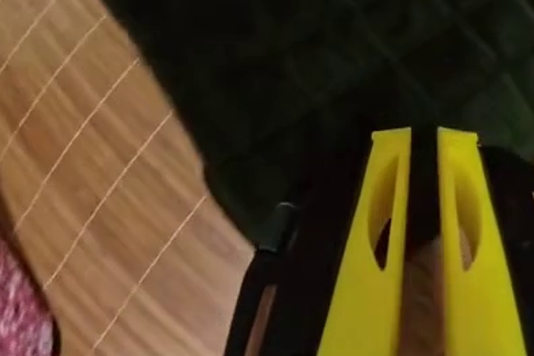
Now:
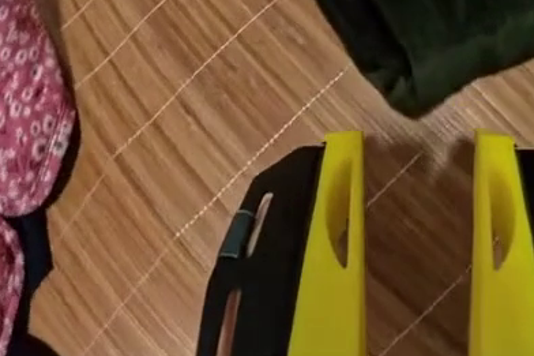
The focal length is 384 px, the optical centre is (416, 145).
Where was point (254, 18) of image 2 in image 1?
[181, 229]
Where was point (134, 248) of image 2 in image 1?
out of view
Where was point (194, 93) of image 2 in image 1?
[146, 297]
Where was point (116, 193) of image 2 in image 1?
out of view
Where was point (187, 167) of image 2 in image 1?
out of view
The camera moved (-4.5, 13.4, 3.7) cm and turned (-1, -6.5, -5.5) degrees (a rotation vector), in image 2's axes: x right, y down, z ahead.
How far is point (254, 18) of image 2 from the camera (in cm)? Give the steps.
Match in image 1: (181, 229)
Lens distortion: too large to triangulate
Depth by eye ≈ 24.8 cm
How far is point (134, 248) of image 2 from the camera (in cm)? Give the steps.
Match in image 1: out of view, so can't triangulate
Depth by eye ≈ 22.1 cm
